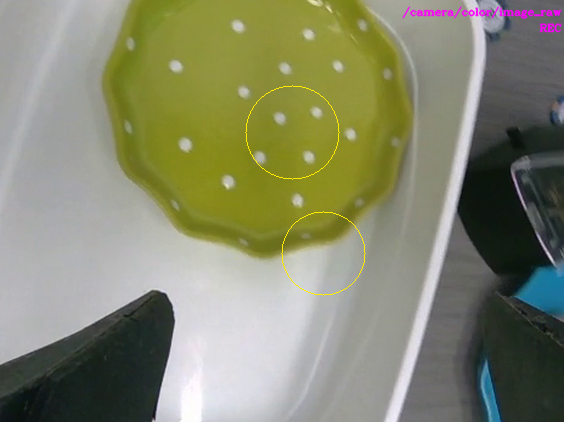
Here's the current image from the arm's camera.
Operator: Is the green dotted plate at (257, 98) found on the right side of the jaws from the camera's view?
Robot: no
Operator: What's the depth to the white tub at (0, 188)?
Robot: 30.1 centimetres or so.
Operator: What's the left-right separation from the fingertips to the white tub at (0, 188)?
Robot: For the white tub at (0, 188): 19.5 centimetres left.
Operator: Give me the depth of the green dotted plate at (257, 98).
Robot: Close to 34.4 centimetres.
